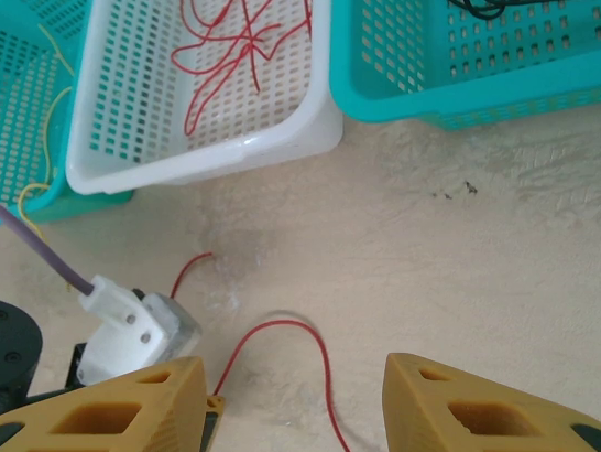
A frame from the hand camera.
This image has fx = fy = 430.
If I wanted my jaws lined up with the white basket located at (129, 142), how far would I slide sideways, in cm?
left: 16.4
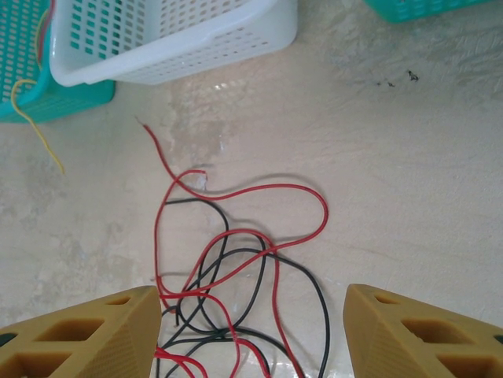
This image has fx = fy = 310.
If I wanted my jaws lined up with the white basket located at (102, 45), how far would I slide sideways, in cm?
left: 16.9
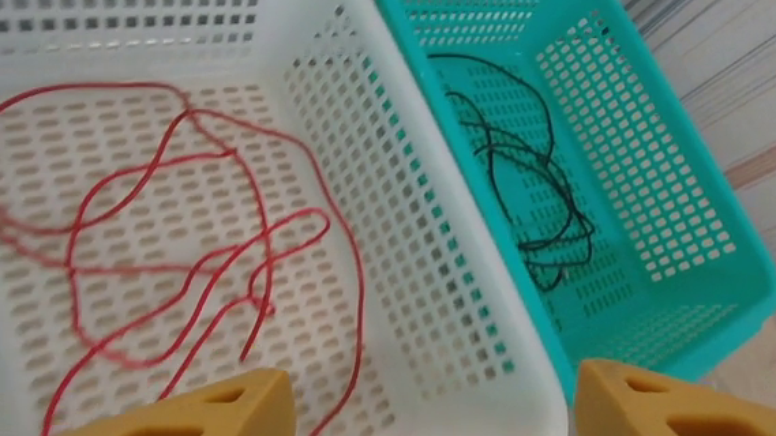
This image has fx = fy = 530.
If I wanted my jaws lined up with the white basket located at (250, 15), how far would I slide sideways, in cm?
left: 12.1
